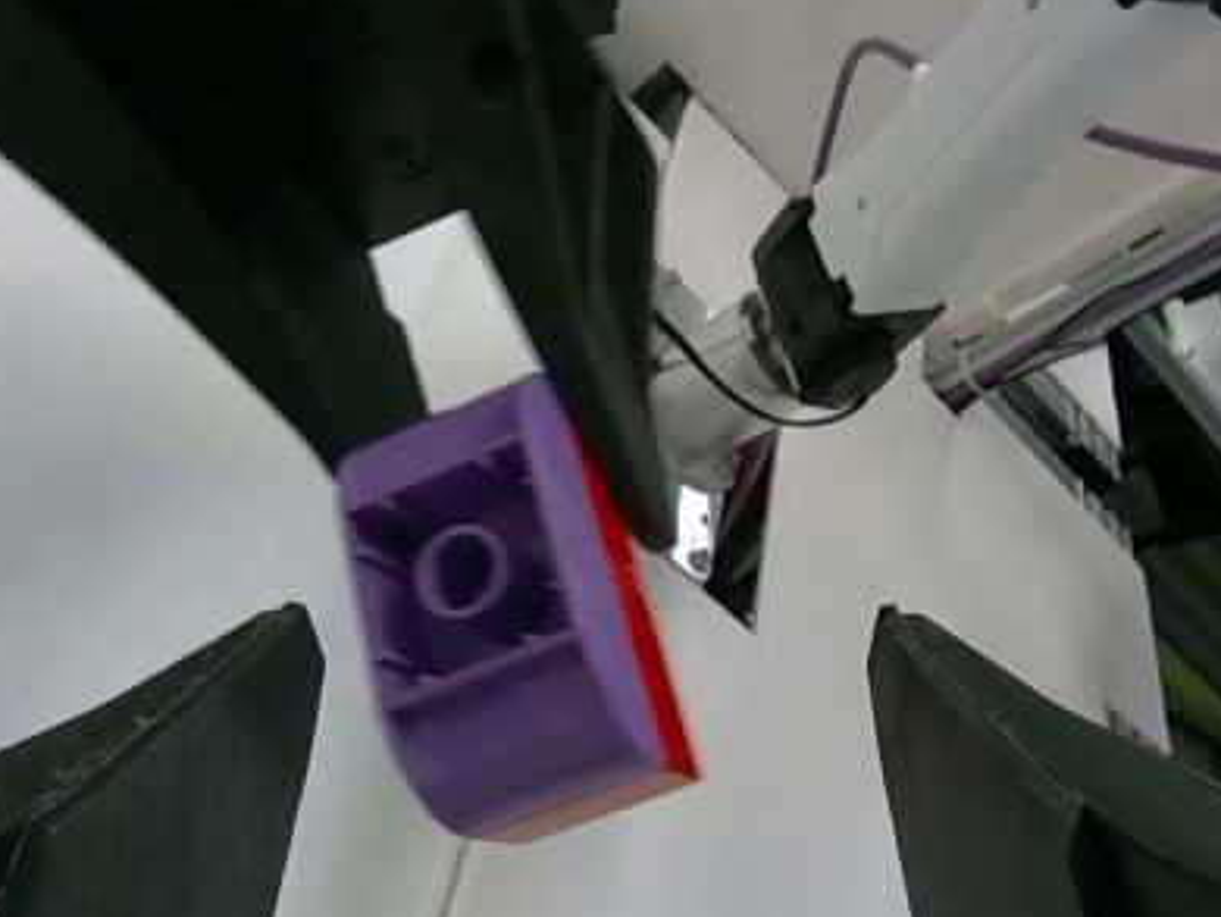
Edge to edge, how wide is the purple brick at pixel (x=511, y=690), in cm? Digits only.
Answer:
3.5
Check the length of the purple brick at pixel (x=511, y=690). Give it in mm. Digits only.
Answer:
59
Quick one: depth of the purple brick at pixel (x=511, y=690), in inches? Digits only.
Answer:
6.4
